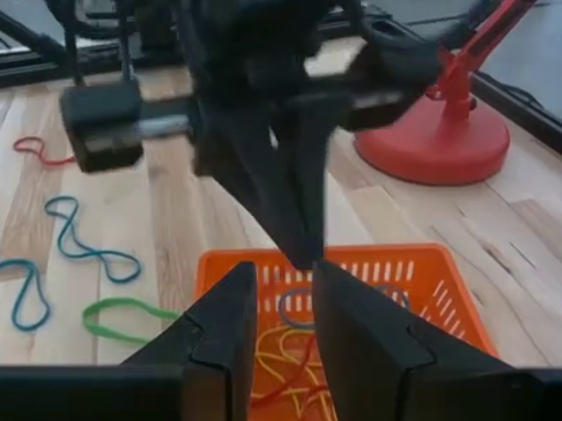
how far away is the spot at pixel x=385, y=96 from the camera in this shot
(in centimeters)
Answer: 23.8 cm
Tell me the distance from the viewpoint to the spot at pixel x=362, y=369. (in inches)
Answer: 3.0 in
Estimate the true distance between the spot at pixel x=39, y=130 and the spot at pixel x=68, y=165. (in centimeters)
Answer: 10.2 cm
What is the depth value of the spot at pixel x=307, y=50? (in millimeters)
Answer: 206 mm
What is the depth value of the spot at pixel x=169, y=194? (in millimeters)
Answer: 412 mm
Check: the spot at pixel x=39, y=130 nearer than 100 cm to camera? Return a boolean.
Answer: True
